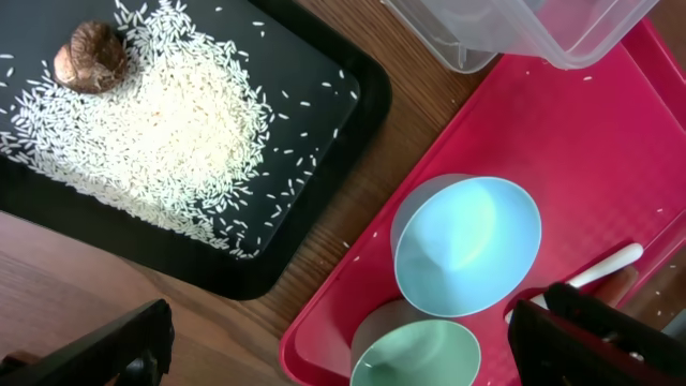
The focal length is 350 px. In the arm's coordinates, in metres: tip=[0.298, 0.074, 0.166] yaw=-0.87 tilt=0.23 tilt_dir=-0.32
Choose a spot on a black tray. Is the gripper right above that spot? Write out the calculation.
Black tray: at (321, 64)
Spot straight below the gripper: (297, 161)
Gap right in the image ≈ 0.018 m
Gap up in the image ≈ 0.067 m
Image right, in the arm's axes = (cos(yaw), sin(yaw)) = (cos(-0.87), sin(-0.87)) = (0.645, -0.764)
Image up, in the arm's axes = (-sin(yaw), cos(yaw)) = (0.764, 0.645)
Move = gap right × image right + gap up × image up = 0.018 × (0.645, -0.764) + 0.067 × (0.764, 0.645) = (0.063, 0.029) m
Target = tip + move = (0.298, 0.074) + (0.063, 0.029) = (0.361, 0.103) m
Distance to move = √(0.063² + 0.029²) = 0.069 m
Lined up (within 0.02 m)? 0.069 ≥ 0.02, so no
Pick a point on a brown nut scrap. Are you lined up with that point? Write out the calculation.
Brown nut scrap: at (91, 59)
Spot straight below the gripper: (297, 161)
Gap right in the image ≈ -0.109 m
Gap up in the image ≈ 0.069 m
Image right, in the arm's axes = (cos(yaw), sin(yaw)) = (cos(-0.87), sin(-0.87)) = (0.645, -0.764)
Image up, in the arm's axes = (-sin(yaw), cos(yaw)) = (0.764, 0.645)
Move = gap right × image right + gap up × image up = -0.109 × (0.645, -0.764) + 0.069 × (0.764, 0.645) = (-0.018, 0.128) m
Target = tip + move = (0.298, 0.074) + (-0.018, 0.128) = (0.280, 0.202) m
Distance to move = √((-0.018)² + 0.128²) = 0.129 m
Lined up (within 0.02 m)? 0.129 ≥ 0.02, so no
